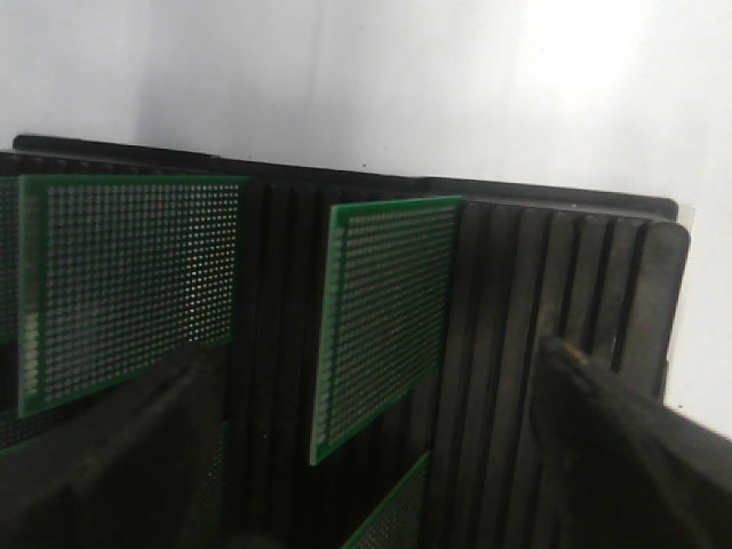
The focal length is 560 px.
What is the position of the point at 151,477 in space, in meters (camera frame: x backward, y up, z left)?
(-0.081, -0.033, 0.031)

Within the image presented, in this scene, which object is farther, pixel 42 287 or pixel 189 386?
pixel 42 287

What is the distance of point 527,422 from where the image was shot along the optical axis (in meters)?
0.191

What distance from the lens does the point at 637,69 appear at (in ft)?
0.675

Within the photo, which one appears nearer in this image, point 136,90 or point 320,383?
point 320,383

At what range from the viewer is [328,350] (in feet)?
0.417

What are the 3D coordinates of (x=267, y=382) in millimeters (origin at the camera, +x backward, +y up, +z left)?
(-204, -49, 36)

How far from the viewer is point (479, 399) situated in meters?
0.192

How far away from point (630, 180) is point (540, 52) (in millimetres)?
58

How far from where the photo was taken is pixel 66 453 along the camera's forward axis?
71mm

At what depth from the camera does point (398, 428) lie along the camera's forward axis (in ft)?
0.649

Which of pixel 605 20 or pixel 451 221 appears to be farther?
pixel 605 20

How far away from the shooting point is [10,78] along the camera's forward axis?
0.246 m

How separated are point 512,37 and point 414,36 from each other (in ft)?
0.121

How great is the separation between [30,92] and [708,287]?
0.285 m

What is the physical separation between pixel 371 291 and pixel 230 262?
7.5 centimetres

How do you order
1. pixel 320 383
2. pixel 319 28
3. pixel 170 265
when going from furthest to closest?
1. pixel 319 28
2. pixel 170 265
3. pixel 320 383

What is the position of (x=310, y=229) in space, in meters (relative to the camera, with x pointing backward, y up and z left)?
(-0.195, 0.007, 0.020)

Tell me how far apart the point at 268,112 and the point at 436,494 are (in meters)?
0.159

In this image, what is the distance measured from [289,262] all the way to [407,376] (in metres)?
0.059

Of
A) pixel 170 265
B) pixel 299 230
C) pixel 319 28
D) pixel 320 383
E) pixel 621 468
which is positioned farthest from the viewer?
pixel 319 28

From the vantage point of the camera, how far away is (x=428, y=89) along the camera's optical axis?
0.715 feet

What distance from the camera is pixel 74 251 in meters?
0.144
